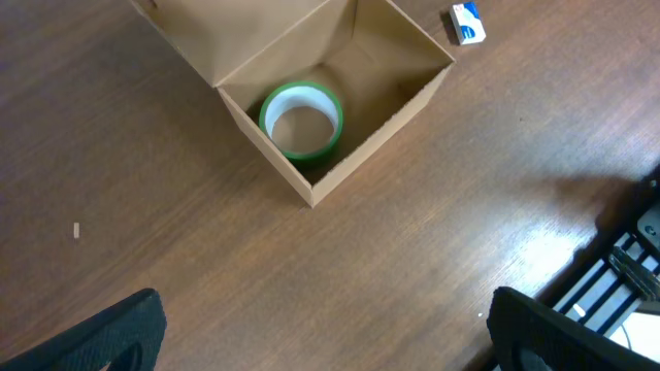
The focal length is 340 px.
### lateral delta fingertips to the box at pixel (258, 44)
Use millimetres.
left by 70 mm

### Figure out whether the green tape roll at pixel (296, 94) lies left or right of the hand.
left

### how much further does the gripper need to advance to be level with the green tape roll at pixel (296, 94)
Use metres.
0.325 m

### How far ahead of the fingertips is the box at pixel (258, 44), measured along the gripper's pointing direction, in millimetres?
279 mm

